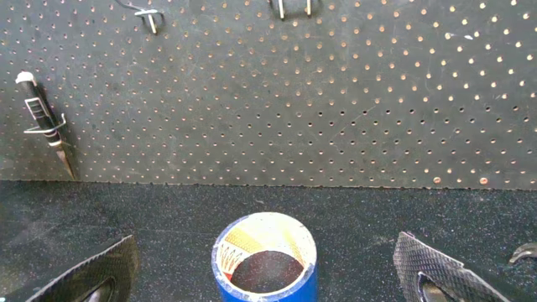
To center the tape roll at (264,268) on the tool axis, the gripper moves 0.5 centimeters to the left and 15.5 centimeters down.
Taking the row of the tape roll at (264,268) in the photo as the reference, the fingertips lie above it.
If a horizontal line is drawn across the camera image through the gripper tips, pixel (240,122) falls above it.
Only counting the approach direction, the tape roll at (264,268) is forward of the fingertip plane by 11.1 centimeters.
